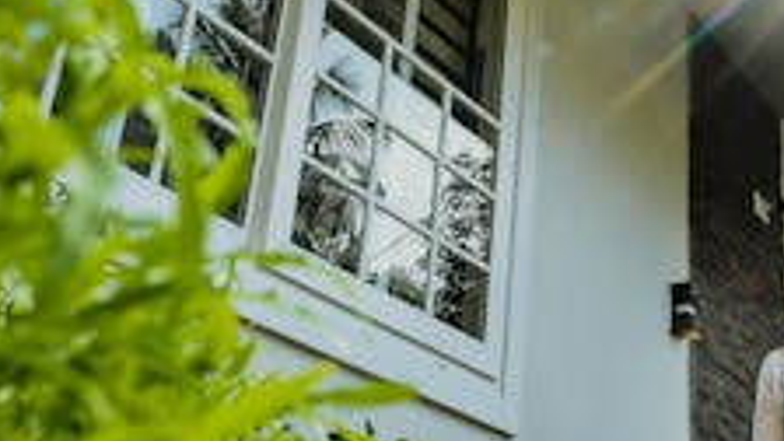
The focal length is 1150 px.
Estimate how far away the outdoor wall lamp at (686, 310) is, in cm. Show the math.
Edge pixels: (684, 280), (684, 340)
Real span ≈ 24.2 cm
Apparent span = 340 - 280 = 60 px
Distance from the camera = focal length · real span / apparent span = 1150 · 24.2 / 60 = 463.8 cm
